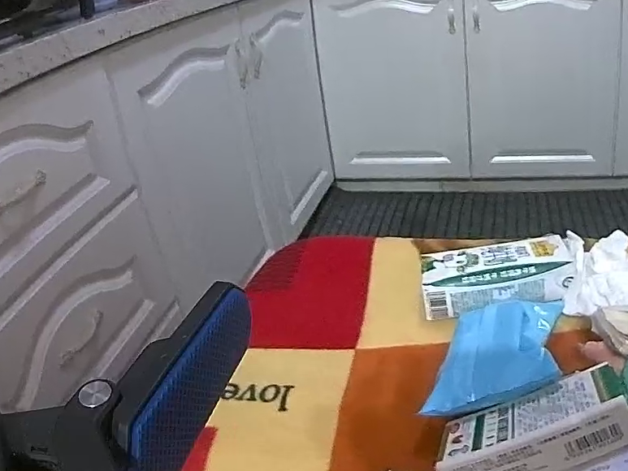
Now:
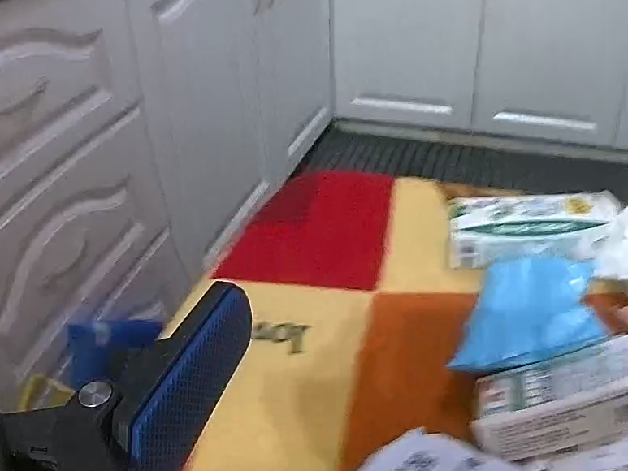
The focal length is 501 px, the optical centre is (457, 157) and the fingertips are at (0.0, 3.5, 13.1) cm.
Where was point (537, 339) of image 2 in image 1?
[499, 381]
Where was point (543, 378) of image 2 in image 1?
[502, 419]
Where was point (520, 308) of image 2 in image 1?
[484, 354]
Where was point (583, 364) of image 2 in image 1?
[540, 402]
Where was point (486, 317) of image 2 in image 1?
[454, 364]
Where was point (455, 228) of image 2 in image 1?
[425, 282]
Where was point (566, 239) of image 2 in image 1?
[531, 283]
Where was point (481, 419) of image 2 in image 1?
[444, 460]
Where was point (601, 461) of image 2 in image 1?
out of view
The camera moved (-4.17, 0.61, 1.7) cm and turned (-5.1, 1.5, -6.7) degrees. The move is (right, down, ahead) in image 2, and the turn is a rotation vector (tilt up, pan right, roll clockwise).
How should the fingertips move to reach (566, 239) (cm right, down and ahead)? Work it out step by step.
In image 1: (531, 283)
Lens distortion: small
Without the rotation = (531, 283) rotated by (5.1, -1.5, 6.7) degrees = (504, 243)
Parallax in x = 504 - 566 = -62 px
Pixels from centre = 504 - 457 = 47 px
Depth = (focal length * move right - pixels from centre * move ahead) / parallax = (501 * (-4.17) - 47 * 1.7) / (-62) = (-2089.17 - 79.9) / (-62) = -2169.07 / (-62) = 35.0 cm
Right of the camera ~ 7.9 cm
Down from the camera ~ 5.9 cm
Offset = (right, down, depth) - fingertips = (7.9, 5.9, 35.0) - (0.0, 3.5, 13.1) = (7.9, 2.4, 21.9) cm
Is that point where the fingertips would close? no
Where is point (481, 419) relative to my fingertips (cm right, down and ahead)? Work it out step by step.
In image 1: (444, 460)
Lens distortion: too large to triangulate
Depth ~ 21.5 cm
Right of the camera ~ 1.2 cm
Down from the camera ~ 12.5 cm
Offset = (right, down, depth) - fingertips = (1.2, 12.5, 21.5) - (0.0, 3.5, 13.1) = (1.2, 9.0, 8.4) cm
Is that point where the fingertips would close? no
